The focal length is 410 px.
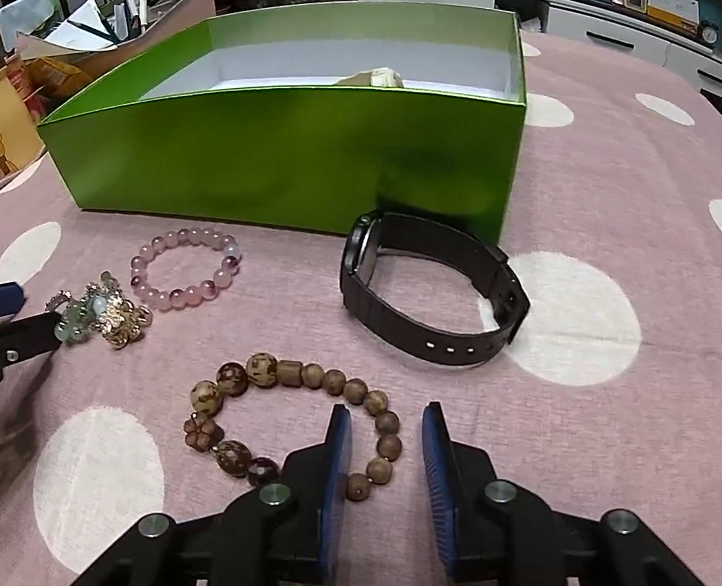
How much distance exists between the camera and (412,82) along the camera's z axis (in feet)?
0.995

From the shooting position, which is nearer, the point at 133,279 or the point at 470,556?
the point at 470,556

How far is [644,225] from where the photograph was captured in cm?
18.2

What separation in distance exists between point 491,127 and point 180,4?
0.516 m

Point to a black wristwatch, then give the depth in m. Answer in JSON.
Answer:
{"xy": [434, 288], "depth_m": 0.164}

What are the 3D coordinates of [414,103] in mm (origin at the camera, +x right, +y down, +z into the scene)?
(17, -64, 125)

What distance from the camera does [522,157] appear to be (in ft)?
0.740

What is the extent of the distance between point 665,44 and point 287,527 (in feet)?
6.908

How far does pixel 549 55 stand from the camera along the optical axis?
37.7cm

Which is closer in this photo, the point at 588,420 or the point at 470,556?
the point at 470,556

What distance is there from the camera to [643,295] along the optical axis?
0.152m

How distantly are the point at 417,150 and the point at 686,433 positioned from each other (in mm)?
148

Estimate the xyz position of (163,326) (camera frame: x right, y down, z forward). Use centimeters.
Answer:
(-8.6, 1.4, 16.2)

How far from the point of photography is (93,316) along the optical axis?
0.163 metres

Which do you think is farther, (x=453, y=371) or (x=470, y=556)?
(x=453, y=371)

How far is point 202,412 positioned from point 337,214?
3.93 inches

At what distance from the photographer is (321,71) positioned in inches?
12.57

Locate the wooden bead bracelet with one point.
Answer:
(288, 419)

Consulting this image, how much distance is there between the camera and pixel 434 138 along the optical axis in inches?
5.26
